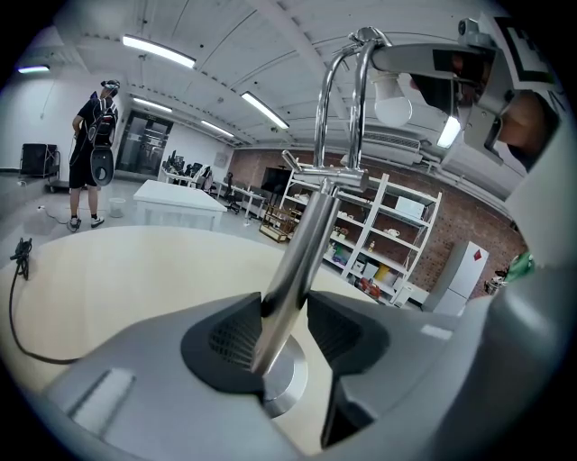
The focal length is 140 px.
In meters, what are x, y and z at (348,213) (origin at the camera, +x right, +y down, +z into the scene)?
(1.454, -0.318, 2.946)

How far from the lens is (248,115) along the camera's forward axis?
3209mm

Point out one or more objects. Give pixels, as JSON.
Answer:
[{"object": "person", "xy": [93, 149]}, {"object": "white table", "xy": [177, 197]}]

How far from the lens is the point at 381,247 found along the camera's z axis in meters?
2.491

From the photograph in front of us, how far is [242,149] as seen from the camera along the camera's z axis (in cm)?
554.3

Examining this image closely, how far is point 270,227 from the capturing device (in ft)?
11.299

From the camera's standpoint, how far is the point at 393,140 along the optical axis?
5.969 ft

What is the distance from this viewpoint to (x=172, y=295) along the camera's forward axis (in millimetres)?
200

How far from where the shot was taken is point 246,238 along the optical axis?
8.925 feet

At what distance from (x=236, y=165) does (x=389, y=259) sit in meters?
6.527

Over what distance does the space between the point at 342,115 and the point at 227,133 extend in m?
3.993

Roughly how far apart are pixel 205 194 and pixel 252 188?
3834mm

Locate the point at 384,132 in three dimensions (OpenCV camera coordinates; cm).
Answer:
(177.9, -170.3, 181.7)

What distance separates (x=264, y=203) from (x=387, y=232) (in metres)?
3.534

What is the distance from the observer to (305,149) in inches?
148.11

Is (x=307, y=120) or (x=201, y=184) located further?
(x=201, y=184)

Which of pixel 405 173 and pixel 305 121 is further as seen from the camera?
pixel 305 121
